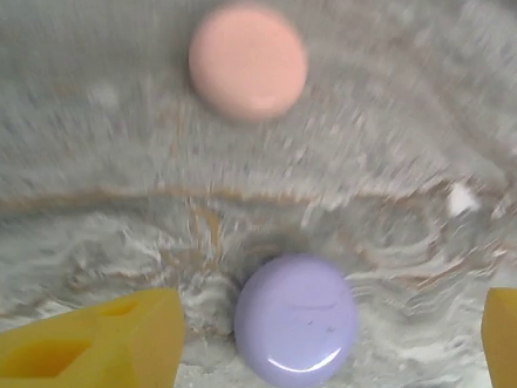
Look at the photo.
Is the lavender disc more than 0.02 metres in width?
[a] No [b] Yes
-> b
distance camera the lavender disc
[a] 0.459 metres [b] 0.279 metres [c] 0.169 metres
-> c
